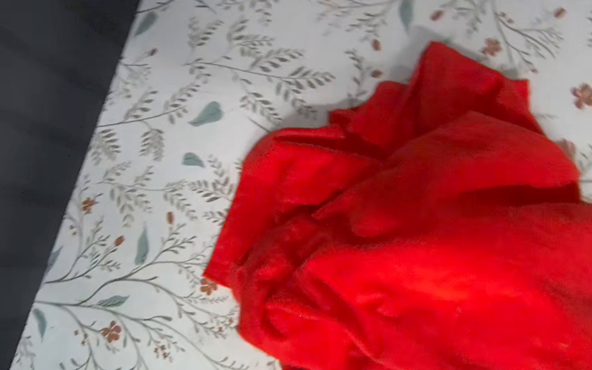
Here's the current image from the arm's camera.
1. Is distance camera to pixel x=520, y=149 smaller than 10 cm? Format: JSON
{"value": false}
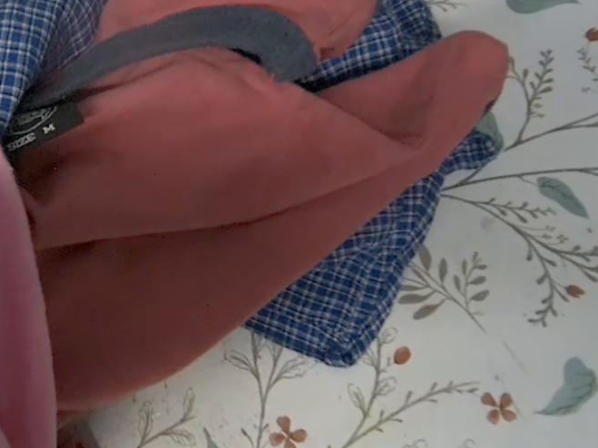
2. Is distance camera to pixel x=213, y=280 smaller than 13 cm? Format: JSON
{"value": false}
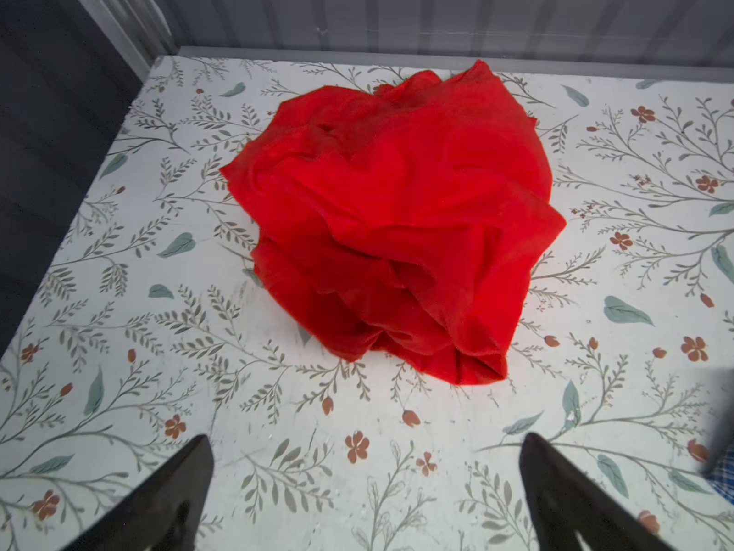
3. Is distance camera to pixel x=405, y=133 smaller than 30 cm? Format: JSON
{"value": true}
